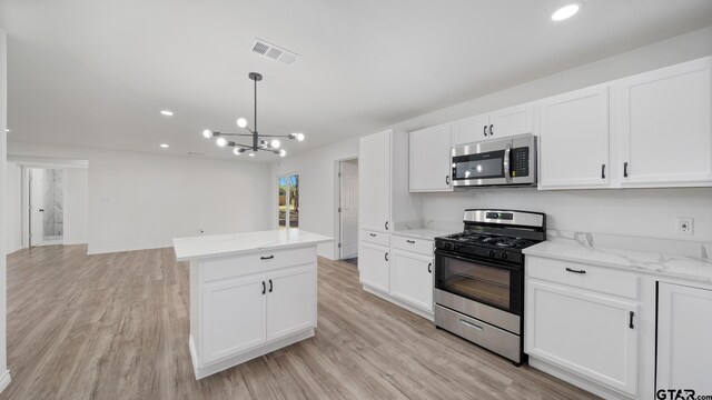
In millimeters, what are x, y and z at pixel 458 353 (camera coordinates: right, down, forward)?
(874, 1308, 2234)

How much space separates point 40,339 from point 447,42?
435 cm

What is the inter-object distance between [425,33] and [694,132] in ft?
5.88

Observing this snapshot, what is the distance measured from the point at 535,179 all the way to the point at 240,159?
7.51 m

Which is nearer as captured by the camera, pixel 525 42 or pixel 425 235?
pixel 525 42

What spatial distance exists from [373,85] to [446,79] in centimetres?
73

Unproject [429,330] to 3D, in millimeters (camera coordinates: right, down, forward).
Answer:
(740, 1307, 2631)

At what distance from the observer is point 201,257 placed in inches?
70.2

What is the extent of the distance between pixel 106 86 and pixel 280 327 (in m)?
3.05

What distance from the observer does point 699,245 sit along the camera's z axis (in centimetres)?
178

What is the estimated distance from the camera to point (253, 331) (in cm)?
207

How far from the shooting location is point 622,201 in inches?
82.4

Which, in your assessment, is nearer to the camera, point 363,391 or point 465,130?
point 363,391

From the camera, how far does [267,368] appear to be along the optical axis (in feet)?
6.73

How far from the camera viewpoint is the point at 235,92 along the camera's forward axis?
9.61 ft

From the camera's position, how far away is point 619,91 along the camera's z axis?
188 centimetres

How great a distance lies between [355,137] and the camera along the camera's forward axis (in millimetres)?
4918

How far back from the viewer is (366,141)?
12.0 ft

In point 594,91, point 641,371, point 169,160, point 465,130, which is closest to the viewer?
point 641,371

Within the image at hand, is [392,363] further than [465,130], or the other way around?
[465,130]

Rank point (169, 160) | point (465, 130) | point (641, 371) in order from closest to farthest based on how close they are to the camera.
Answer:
point (641, 371) → point (465, 130) → point (169, 160)

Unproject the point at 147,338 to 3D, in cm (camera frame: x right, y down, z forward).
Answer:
(-194, 129, 245)

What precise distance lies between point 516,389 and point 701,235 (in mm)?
1642
